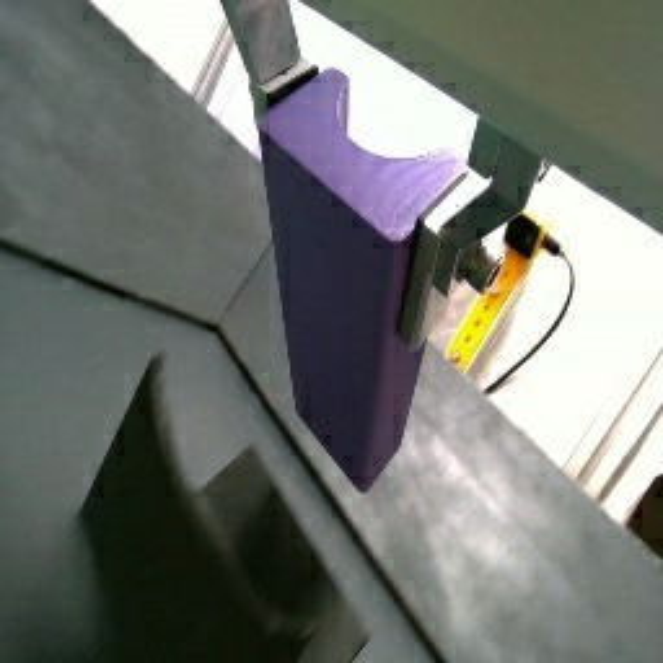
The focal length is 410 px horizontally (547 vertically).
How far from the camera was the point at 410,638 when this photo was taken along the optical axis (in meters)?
0.318

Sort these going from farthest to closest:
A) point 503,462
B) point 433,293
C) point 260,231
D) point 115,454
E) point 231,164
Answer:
point 260,231, point 231,164, point 503,462, point 115,454, point 433,293

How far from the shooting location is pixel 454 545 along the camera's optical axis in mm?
359

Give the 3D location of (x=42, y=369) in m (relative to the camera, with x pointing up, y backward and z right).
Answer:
(-0.017, -0.257, -0.180)

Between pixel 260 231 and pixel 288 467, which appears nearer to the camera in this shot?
pixel 288 467

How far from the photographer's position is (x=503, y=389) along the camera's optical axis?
1.764ft

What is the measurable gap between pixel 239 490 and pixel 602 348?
1.504ft

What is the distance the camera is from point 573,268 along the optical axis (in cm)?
52.5

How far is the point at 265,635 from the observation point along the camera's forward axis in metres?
0.137

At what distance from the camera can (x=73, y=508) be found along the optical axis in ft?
0.661

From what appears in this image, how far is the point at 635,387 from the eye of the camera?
443 mm

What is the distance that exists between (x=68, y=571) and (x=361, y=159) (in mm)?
181

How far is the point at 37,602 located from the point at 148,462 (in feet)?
0.184

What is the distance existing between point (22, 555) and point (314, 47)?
2.844 ft

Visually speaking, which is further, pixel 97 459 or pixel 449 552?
pixel 449 552

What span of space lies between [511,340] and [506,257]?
89mm

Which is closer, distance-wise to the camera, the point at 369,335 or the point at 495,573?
the point at 369,335

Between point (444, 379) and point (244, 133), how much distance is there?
0.626 metres

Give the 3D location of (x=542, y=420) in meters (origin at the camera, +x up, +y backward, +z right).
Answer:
(-0.082, -0.508, 0.276)

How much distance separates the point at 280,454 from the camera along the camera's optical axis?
15.56 inches

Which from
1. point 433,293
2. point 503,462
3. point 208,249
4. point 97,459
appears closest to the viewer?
point 433,293

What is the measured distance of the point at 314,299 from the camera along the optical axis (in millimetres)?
148

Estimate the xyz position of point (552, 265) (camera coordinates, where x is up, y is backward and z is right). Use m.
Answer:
(0.070, -0.543, 0.309)
